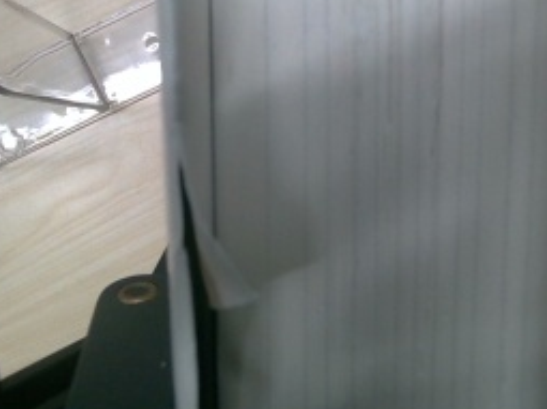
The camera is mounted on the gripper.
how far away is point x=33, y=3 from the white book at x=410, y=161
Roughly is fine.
Estimated: 27 cm.

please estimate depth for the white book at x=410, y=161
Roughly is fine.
6 cm.

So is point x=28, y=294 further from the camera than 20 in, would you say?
no

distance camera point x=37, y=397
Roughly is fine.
Somewhere near 7 cm.

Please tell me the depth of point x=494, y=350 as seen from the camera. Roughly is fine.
Around 6 cm.

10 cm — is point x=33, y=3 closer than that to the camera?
no

